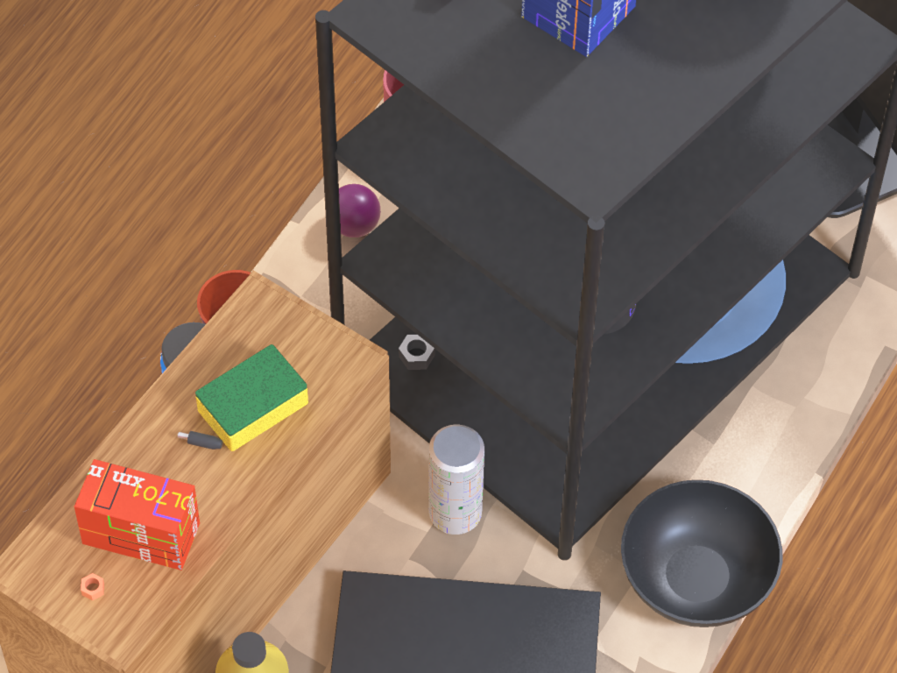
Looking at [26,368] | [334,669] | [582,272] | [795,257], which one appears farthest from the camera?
[26,368]

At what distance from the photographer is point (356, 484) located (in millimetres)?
2705

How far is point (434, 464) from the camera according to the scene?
263.9cm

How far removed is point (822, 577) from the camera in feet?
11.774

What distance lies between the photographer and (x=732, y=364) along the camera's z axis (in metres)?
2.839

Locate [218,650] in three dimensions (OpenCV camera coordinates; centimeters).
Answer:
(-21.7, 29.6, 260.5)

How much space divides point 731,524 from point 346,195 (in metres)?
0.534

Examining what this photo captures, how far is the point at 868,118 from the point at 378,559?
0.737 m

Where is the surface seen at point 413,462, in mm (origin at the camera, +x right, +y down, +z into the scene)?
(-35, 127, 2786)

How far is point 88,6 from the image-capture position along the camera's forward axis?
4.077m

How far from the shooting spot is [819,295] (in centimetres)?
288.4

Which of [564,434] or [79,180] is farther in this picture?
[79,180]

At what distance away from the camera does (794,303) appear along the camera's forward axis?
2.878 meters

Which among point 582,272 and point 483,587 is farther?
point 483,587

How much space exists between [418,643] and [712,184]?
53.3 cm

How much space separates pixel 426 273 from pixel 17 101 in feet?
4.838

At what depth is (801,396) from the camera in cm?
283.0
